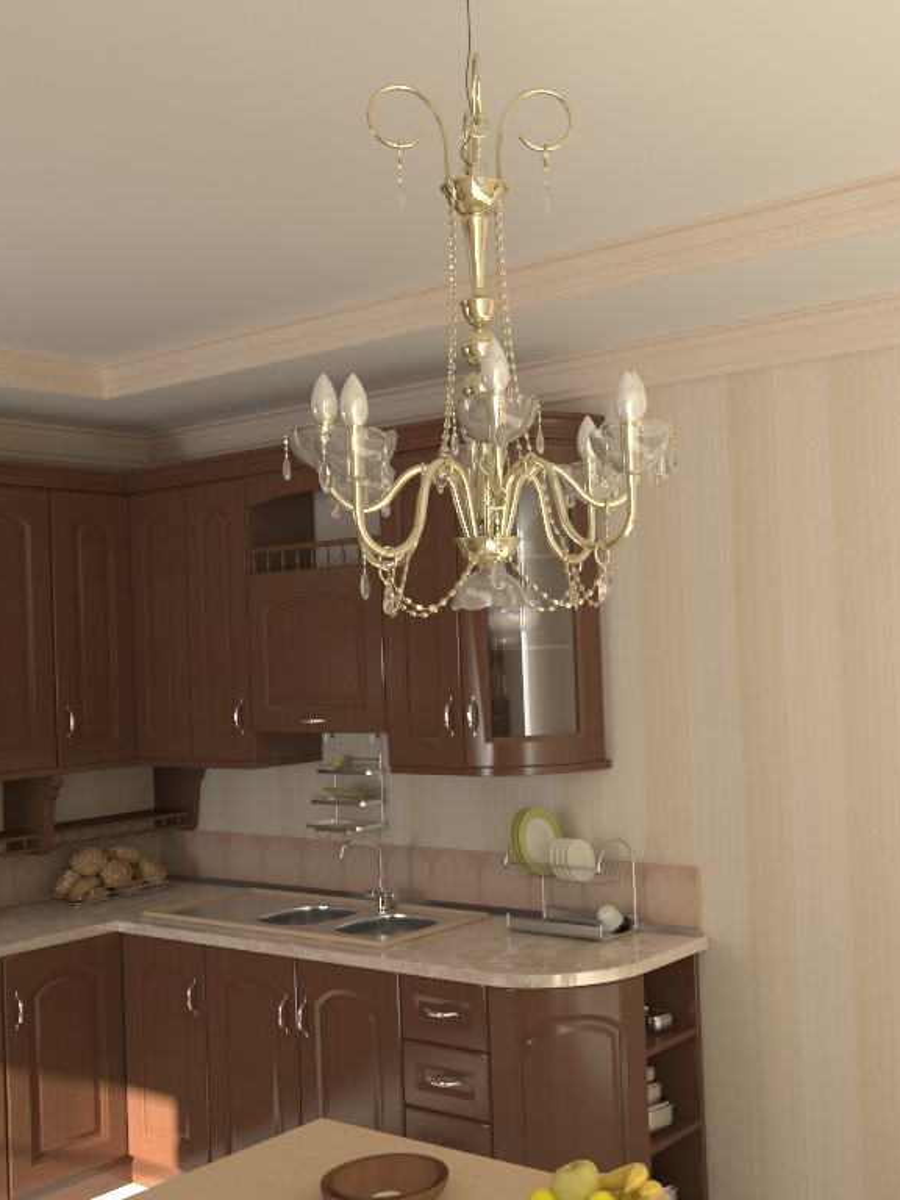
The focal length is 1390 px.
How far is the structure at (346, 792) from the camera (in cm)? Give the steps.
Edge pixels: (350, 733), (350, 839)
Actual size ≈ 34.9 cm
Apparent size = 839 - 733 = 106 px
Distance from the camera = focal length × actual size / apparent size = 1390 × 34.9 / 106 = 457.7 cm
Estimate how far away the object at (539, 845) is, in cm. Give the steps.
Edge pixels: (539, 808), (540, 874)
Actual size ≈ 19.3 cm
Apparent size = √((540 - 539)² + (874 - 808)²) = 66 px
Distance from the camera = focal length × actual size / apparent size = 1390 × 19.3 / 66 = 406.5 cm
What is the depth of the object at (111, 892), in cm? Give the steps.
Edge pixels: (58, 902), (165, 881)
Actual size ≈ 37.8 cm
Apparent size = √((165 - 58)² + (902 - 881)²) = 109 px
Distance from the camera = focal length × actual size / apparent size = 1390 × 37.8 / 109 = 482.0 cm
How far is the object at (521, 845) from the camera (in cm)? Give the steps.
Edge pixels: (527, 807), (528, 872)
Actual size ≈ 18.8 cm
Apparent size = √((528 - 527)² + (872 - 807)²) = 65 px
Distance from the camera = focal length × actual size / apparent size = 1390 × 18.8 / 65 = 402.0 cm
